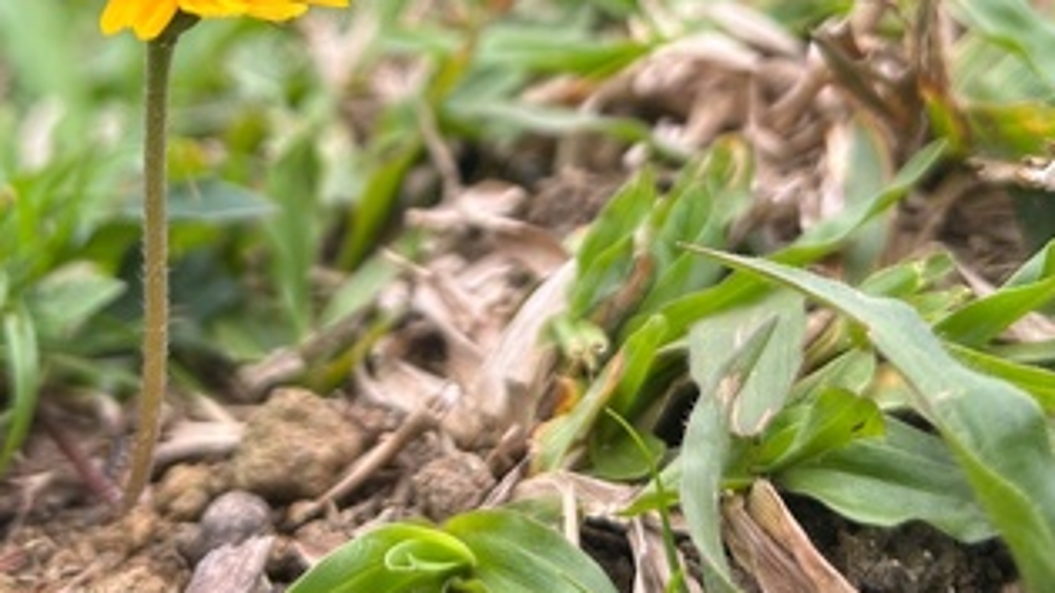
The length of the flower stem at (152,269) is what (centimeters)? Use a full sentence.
The span of the flower stem at (152,269) along its longest direction is 3.3 cm.
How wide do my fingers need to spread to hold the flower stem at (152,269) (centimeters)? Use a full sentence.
The flower stem at (152,269) measures 0.2 cm across.
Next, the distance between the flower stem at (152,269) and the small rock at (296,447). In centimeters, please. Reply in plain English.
Straight-line distance, the flower stem at (152,269) to the small rock at (296,447): 2.1 cm.
